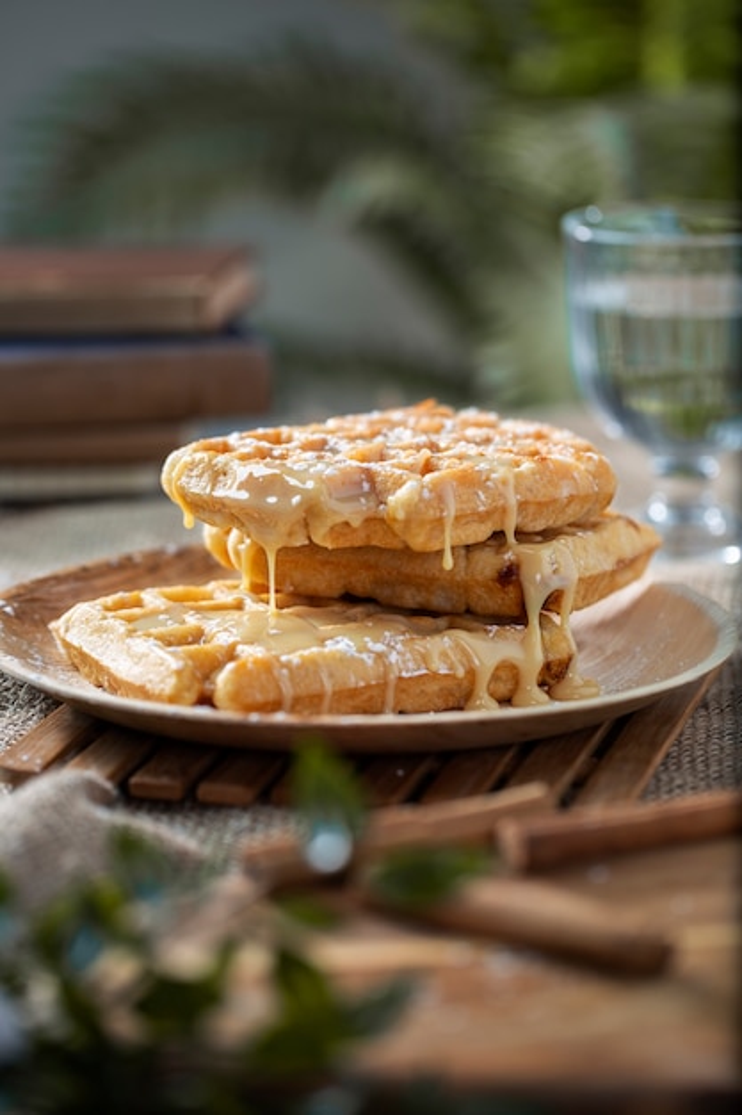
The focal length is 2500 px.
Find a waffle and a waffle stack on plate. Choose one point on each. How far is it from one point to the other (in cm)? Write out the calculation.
Waffle: pixel (305, 652), depth: about 62.9 cm
Waffle stack on plate: pixel (374, 569), depth: about 66.8 cm
Difference across the image: about 2.7 cm
Depth difference = 66.8 - 62.9 = 3.9 cm
Straight-line distance = sqrt(difference across the image^2 + depth difference^2) = sqrt(2.7^2 + 3.9^2) = 4.7 cm
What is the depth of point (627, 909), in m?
0.51
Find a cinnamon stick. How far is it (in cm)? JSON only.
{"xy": [403, 832], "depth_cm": 52.7}
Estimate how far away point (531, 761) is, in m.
0.63
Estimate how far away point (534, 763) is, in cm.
62.6
